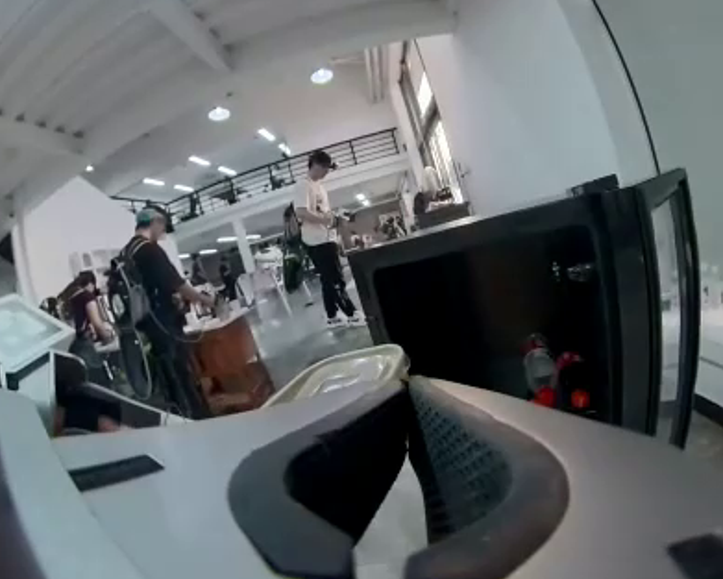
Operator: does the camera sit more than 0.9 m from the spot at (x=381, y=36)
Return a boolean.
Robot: True
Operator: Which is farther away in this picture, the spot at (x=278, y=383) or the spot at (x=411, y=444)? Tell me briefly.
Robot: The spot at (x=278, y=383) sits farther back.
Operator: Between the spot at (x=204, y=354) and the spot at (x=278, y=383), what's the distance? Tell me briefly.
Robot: The distance is about 0.68 m.
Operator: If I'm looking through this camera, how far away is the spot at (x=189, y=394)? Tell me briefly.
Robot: The depth is 1.95 m.
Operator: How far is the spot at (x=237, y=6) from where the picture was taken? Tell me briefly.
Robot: 1.43 m from the camera.
